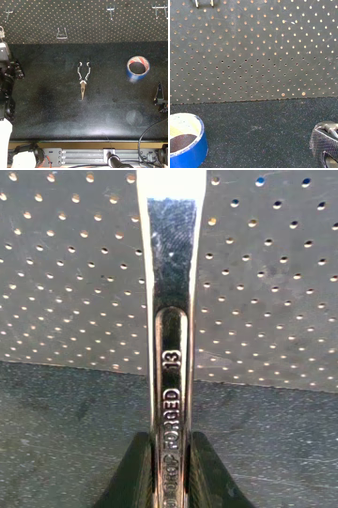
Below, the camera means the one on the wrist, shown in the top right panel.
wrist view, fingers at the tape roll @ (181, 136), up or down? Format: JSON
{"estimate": "down"}
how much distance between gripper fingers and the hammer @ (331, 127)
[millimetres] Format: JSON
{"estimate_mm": 259}
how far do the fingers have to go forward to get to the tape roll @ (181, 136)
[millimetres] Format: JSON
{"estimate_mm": 135}
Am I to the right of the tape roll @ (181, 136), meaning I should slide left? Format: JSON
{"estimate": true}
